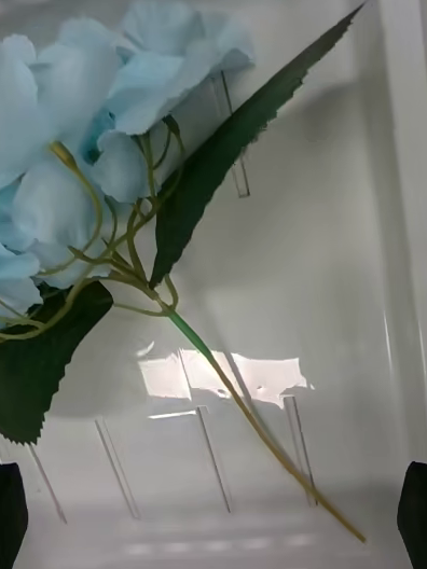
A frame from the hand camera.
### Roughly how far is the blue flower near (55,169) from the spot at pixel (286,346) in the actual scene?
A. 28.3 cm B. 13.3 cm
B

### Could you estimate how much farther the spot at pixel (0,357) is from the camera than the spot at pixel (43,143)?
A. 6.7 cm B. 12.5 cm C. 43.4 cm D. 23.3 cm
A

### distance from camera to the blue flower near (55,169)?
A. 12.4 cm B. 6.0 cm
A

